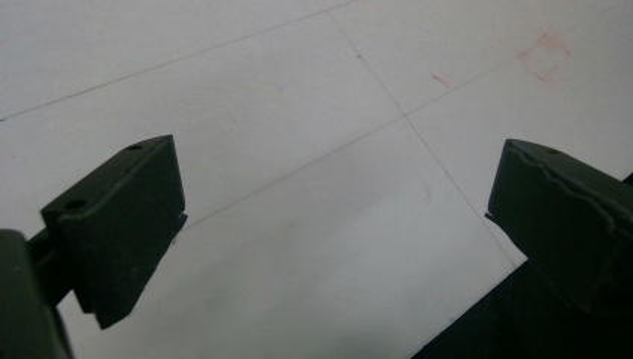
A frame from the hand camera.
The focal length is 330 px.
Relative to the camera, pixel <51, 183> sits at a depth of 6.0in.
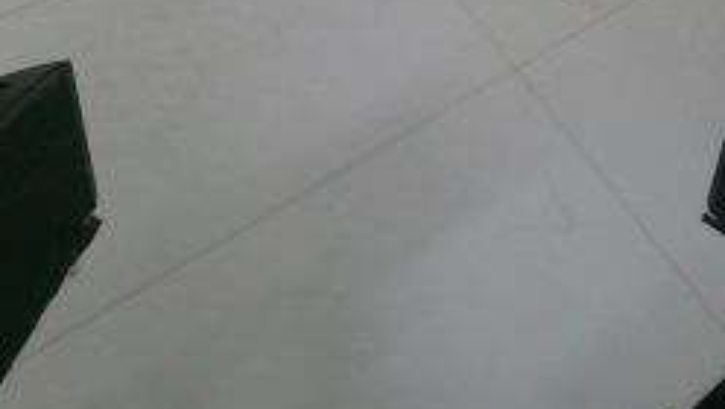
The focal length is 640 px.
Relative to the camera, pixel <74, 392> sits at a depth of 6.1in.
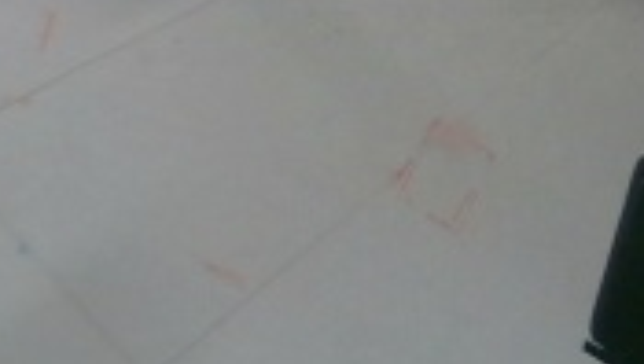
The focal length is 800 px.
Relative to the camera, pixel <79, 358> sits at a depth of 7.6in.
